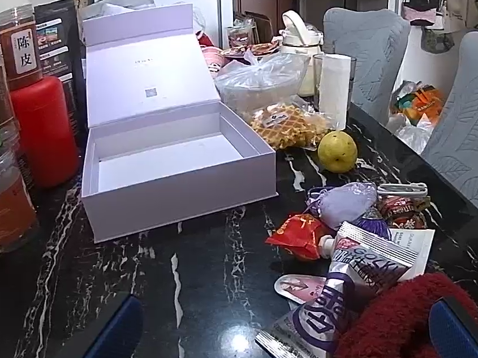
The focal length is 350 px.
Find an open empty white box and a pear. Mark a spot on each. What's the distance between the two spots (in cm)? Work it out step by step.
Open empty white box: pixel (172, 158), depth ≈ 49.7 cm
Pear: pixel (337, 150), depth ≈ 43.5 cm
Gap in the image plane ≈ 23.3 cm
Depth gap = 49.7 − 43.5 = 6.2 cm
Distance = √(gap in the image plane² + depth gap²) = √(23.3² + 6.2²) = 24.1 cm
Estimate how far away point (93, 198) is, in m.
0.317
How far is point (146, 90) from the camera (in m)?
0.530
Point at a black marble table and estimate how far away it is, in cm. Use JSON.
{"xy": [183, 265], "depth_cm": 31.8}
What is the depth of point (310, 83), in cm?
73.3
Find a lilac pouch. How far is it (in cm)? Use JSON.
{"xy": [344, 203], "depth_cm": 32.9}
